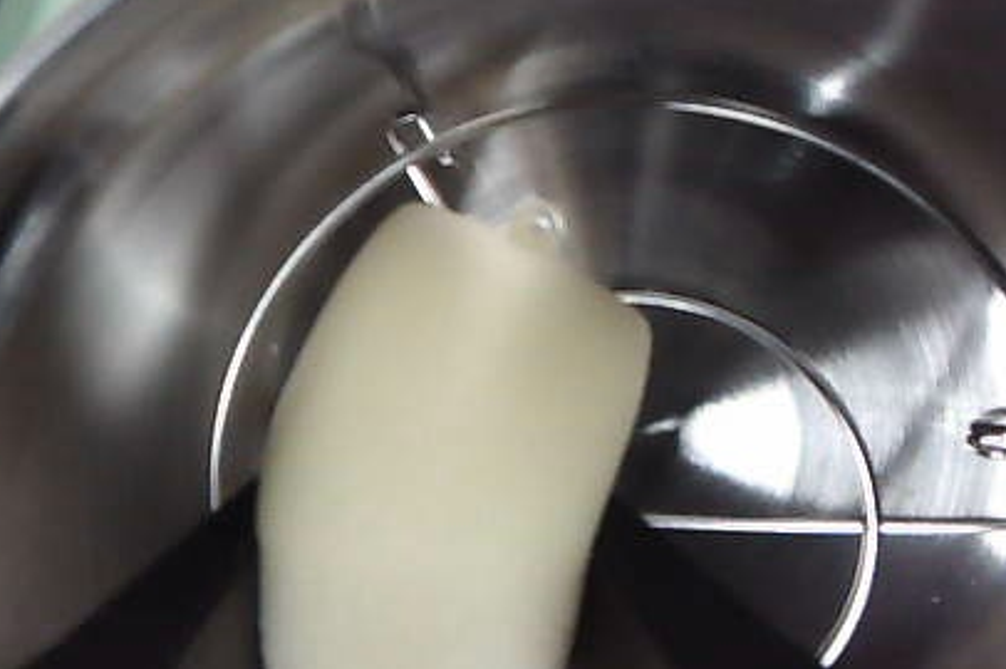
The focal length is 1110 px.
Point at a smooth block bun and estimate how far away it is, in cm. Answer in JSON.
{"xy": [447, 509], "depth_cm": 9.6}
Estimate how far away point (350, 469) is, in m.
0.098
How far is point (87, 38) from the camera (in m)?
0.093
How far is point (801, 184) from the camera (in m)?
0.146
